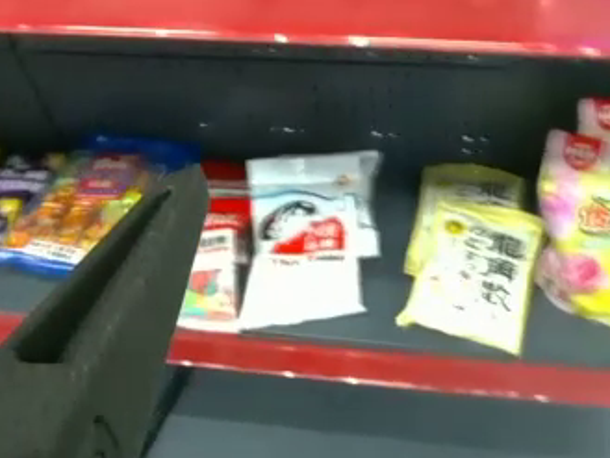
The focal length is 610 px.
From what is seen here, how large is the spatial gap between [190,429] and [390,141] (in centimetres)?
60.3

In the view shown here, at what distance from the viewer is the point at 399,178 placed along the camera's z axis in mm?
815

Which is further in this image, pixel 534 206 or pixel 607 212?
pixel 534 206

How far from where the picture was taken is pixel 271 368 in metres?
0.694

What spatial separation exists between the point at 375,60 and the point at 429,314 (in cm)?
30.9

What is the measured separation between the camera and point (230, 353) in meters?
0.701

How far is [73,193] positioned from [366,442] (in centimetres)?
58.5

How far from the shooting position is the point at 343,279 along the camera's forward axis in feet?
2.288

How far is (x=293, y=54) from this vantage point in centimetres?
75.4

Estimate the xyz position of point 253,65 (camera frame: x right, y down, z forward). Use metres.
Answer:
(-0.060, -0.205, 0.782)

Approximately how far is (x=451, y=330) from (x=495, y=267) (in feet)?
0.316

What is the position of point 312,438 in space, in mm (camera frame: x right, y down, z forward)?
(19, 344, 1033)

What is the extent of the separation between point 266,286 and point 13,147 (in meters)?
0.534

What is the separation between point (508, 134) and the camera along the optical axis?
2.510 feet

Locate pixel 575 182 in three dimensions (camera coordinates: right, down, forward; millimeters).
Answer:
(267, -45, 571)

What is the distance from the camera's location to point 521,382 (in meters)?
0.641

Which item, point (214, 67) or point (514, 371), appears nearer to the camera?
point (514, 371)

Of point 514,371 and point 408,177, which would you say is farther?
point 408,177

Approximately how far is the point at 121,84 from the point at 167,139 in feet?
0.327

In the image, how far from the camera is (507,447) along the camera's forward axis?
0.973 meters

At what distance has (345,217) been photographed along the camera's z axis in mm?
732
